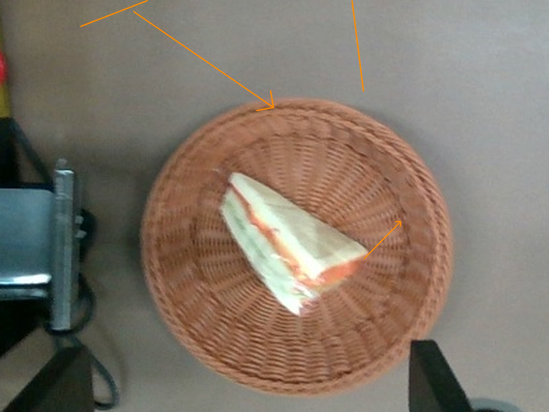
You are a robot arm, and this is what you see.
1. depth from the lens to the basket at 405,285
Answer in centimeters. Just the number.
54.2
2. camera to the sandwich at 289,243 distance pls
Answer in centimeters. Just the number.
46.7
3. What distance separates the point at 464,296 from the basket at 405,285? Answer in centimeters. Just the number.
7.1
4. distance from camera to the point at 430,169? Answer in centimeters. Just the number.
53.3
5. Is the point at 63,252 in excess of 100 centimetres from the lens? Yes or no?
no
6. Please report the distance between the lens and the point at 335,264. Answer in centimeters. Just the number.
47.0
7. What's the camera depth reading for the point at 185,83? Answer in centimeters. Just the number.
54.3
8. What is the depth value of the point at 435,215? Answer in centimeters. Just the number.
49.0
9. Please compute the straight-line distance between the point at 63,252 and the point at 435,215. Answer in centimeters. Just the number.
33.9
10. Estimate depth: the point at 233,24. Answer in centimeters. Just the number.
52.3
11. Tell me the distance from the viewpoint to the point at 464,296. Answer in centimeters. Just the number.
56.0
